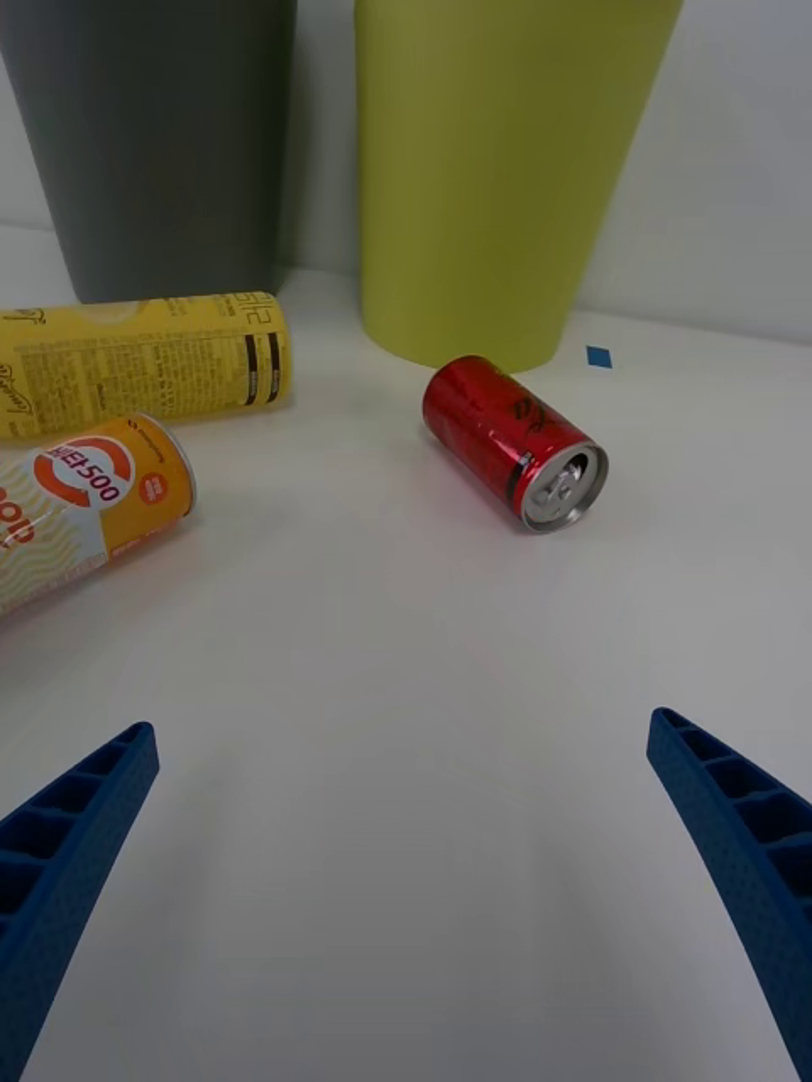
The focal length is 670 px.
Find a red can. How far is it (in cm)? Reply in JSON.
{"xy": [513, 442], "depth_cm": 32.4}
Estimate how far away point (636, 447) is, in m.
0.423
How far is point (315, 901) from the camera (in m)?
0.194
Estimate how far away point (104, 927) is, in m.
0.183
